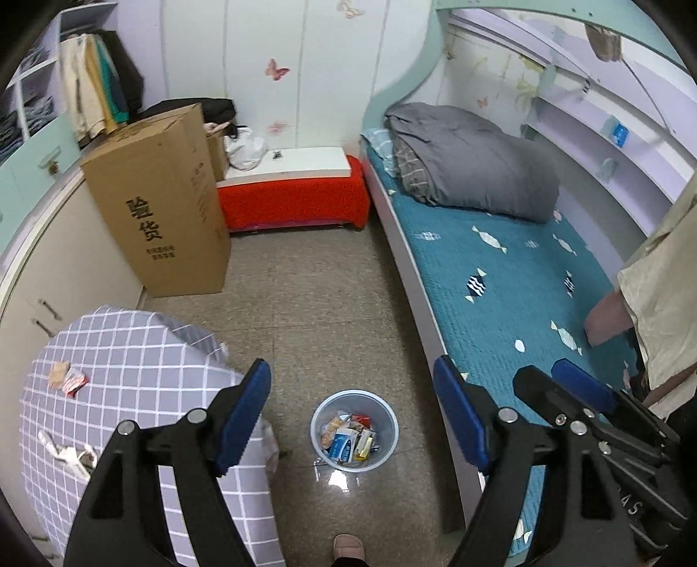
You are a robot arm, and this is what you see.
Prompt: How far is the teal cover at (501, 271) located from the blue-and-white box at (343, 441)?
Response: Straight line: 81.9 cm.

Prompt: What's the camera's distance to the blue-and-white box at (343, 441)?
Response: The camera is 79.9 cm from the blue-and-white box at (343, 441).

Prompt: depth from camera for point (536, 301)
Response: It's about 79.8 cm away.

Prompt: Depth check: which is nearer the camera, the red-covered bench at (292, 201) or the teal cover at (501, 271)?
Response: Closer: the teal cover

Prompt: Does the tall cardboard box at (166, 205) lie beyond 190 cm of the camera? Write 1 for yes and 0 for no.
Response: 0

